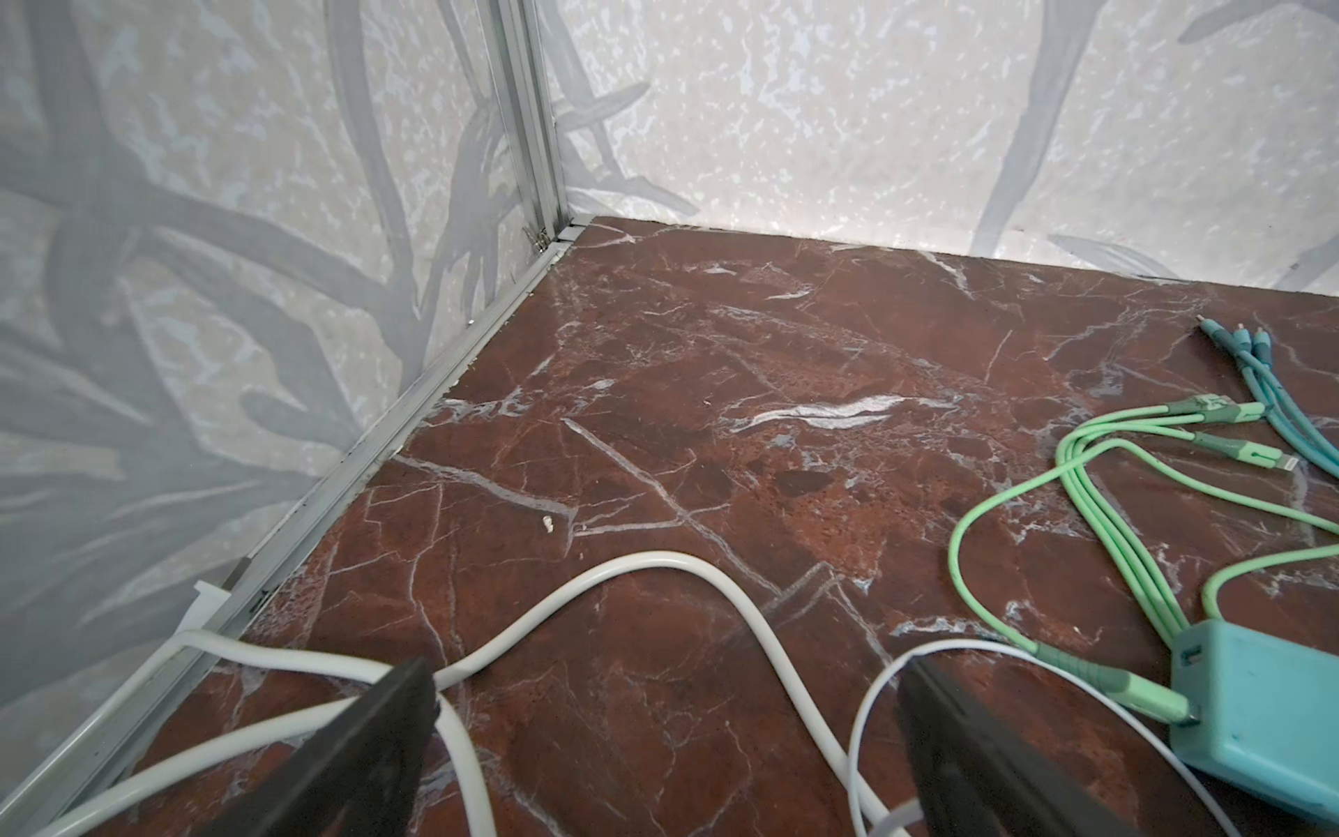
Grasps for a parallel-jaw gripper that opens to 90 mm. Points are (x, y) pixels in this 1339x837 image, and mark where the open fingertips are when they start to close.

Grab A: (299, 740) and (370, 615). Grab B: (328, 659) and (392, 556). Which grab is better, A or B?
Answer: A

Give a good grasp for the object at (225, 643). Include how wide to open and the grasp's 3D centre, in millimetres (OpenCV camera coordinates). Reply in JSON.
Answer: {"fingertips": [[268, 711], [323, 625]], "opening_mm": 29, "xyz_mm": [-139, 88, 176]}

